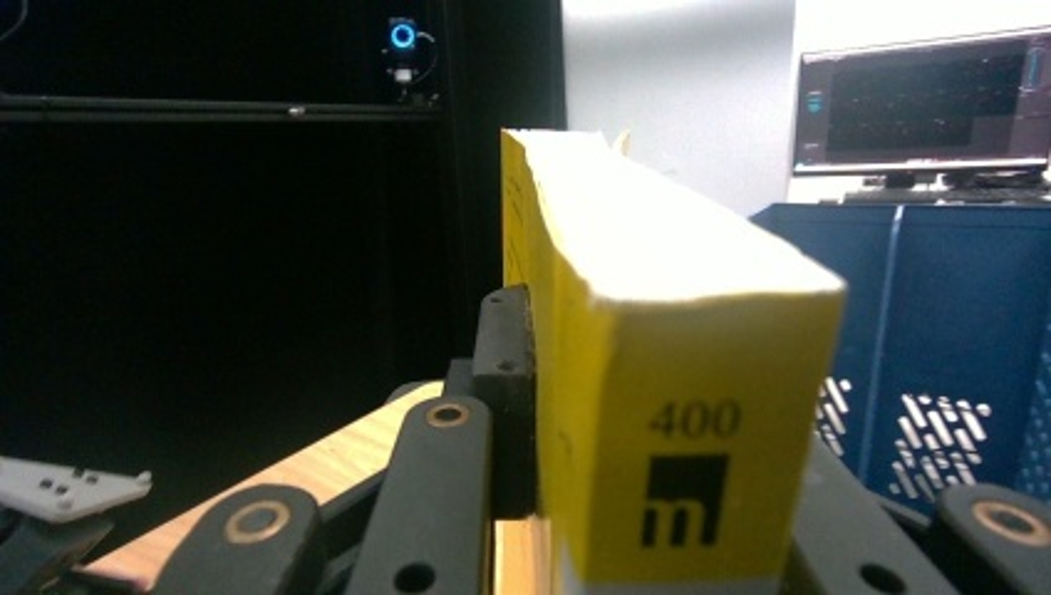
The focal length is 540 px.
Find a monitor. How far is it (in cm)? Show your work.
Position in the image: (933, 105)
Edge pixels: (916, 43), (929, 171)
Size in pixels = √((929 − 916)² + (171 − 43)²) = 129 px
Real size ≈ 35.0 cm
Depth = focal length × real size ÷ size in pixels = 540 × 35.0 ÷ 129 = 146.5 cm
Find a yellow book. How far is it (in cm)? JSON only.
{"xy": [685, 308], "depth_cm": 4.2}
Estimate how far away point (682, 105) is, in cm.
175.7
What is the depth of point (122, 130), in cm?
104.4
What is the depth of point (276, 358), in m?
1.386
